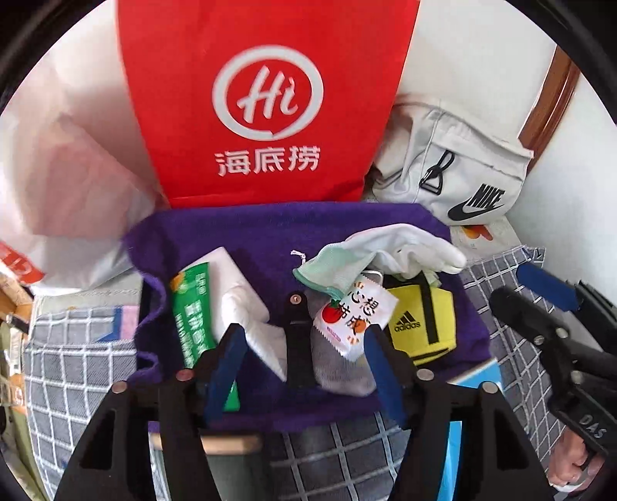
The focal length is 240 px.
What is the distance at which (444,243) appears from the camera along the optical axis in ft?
0.583

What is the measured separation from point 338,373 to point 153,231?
22.2 cm

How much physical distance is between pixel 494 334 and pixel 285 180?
0.328 metres

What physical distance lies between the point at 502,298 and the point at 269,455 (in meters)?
0.207

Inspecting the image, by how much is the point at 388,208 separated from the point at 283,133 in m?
0.158

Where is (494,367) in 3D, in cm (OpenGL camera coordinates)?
(17.9, -9.4, -15.5)

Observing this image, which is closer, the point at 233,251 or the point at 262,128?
the point at 262,128

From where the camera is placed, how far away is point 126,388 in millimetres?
59

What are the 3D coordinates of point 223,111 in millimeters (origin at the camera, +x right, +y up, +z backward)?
(-64, 123, -149)

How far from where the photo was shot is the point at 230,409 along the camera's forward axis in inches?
5.79

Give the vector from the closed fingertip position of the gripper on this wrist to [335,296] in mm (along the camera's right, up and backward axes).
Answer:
(27, 10, -69)

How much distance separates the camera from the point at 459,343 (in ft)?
0.656

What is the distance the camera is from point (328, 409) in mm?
156

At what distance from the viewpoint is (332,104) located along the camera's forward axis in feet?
0.531

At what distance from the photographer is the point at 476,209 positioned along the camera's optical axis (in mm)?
285

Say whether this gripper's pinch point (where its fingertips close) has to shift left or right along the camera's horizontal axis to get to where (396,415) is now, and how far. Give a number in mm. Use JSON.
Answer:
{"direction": "right", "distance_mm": 32}

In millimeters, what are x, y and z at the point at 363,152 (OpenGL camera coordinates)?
(59, 116, -213)

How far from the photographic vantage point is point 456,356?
192 millimetres

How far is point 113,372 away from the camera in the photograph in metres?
0.163

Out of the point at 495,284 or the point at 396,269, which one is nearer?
the point at 396,269

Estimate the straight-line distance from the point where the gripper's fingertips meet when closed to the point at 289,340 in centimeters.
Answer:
8.1

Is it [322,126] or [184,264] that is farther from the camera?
[184,264]

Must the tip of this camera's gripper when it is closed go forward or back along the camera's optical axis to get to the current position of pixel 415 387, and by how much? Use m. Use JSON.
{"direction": "back", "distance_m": 0.062}

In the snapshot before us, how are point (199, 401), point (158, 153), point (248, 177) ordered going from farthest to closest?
point (248, 177) > point (158, 153) > point (199, 401)

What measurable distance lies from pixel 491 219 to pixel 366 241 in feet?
1.024

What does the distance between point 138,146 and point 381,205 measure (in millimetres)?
310

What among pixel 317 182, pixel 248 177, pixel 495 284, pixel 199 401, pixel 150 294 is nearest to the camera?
pixel 199 401
